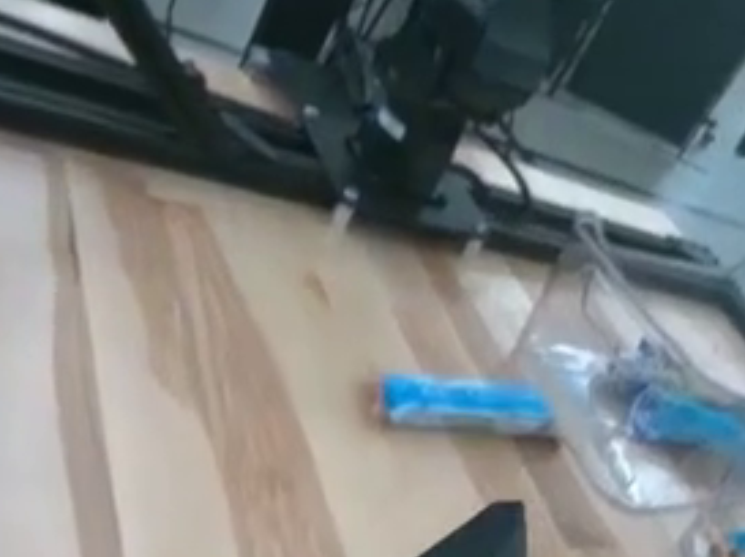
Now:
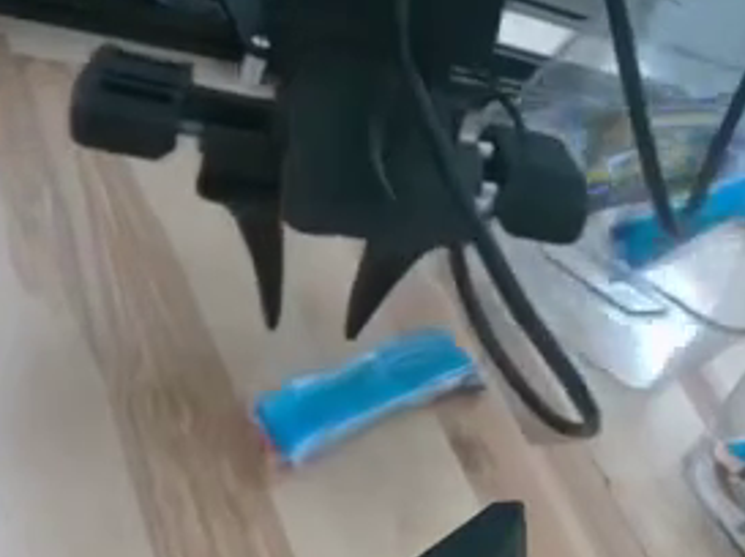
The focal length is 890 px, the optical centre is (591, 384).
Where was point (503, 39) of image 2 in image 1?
[545, 195]
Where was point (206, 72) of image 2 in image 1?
[304, 216]
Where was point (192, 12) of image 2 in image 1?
[294, 166]
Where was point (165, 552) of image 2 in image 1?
out of view
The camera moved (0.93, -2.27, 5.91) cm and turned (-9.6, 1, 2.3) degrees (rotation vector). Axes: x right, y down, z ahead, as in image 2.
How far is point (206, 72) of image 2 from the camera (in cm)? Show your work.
Match in image 1: (304, 216)
Lens distortion: small
Without the rotation = (304, 216) rotated by (9.6, -1, -2.3) degrees = (263, 66)
Shift in x = 263 - 206 = 57 px
Pixels from centre = 263 - 591 = -328 px
Depth = (focal length * move right - pixels from centre * move ahead) / shift = (890 * 0.93 - (-328) * 5.91) / 57 = (827.7 - (-1938.48)) / 57 = 2766.18 / 57 = 48.5 cm
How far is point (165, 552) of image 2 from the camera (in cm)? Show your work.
Match in image 1: out of view, so can't triangulate
Estimated depth ≈ 29.6 cm
